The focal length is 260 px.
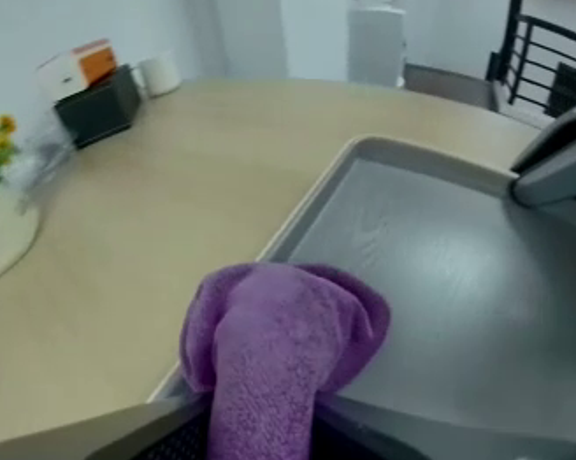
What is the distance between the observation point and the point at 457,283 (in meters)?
0.150

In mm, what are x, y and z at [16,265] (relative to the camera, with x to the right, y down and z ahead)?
(-313, 32, 213)

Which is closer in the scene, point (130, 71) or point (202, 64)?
point (130, 71)

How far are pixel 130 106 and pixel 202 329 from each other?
550 millimetres

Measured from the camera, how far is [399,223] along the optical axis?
0.615ft

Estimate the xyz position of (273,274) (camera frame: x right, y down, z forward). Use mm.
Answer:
(-6, 18, 105)

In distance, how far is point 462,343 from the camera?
0.124 m

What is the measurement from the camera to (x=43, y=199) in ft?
1.010

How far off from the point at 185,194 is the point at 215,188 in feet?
0.106

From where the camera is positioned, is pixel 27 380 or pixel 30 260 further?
pixel 30 260

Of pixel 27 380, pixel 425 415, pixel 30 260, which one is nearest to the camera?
pixel 425 415

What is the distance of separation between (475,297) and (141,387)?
21.1cm

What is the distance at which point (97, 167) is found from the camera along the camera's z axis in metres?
0.345

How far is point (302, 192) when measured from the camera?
0.247m

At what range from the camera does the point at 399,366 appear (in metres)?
0.119

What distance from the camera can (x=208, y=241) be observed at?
0.211 m

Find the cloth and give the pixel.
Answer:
(280,352)

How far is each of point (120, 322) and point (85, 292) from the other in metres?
0.057
